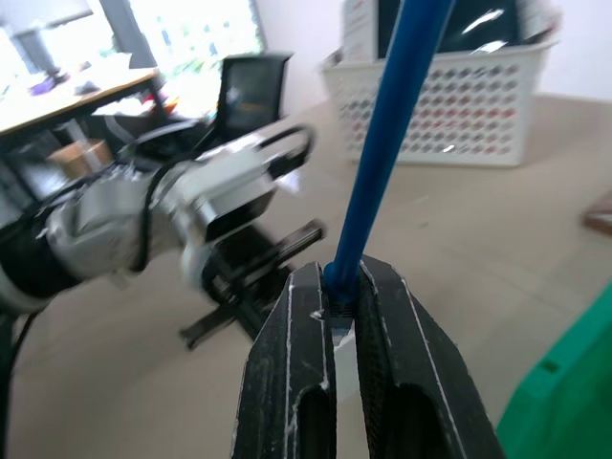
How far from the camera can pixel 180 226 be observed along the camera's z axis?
0.856ft

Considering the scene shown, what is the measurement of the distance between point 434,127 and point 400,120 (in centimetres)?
41.6

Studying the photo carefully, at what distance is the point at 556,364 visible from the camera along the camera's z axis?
6.68 inches

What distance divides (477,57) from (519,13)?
0.062 meters

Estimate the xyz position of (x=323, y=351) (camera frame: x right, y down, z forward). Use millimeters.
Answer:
(4, 20, 63)

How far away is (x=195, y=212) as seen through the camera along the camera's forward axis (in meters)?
0.232

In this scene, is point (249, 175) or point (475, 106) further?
point (475, 106)

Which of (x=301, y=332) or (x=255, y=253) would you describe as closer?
(x=301, y=332)

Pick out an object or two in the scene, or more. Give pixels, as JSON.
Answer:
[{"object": "blue cable", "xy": [382, 123]}]

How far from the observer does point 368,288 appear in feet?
0.261

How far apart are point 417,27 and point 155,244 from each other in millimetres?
271

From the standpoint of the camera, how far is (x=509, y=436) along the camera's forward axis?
0.168 meters

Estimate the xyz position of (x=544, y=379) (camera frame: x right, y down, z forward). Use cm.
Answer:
(10.8, 6.7, 16.6)

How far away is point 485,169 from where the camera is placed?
44.2 cm

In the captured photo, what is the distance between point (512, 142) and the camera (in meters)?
0.407

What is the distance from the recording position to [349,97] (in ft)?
1.557

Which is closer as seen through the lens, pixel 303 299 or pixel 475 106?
pixel 303 299

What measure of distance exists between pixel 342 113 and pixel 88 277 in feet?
1.162
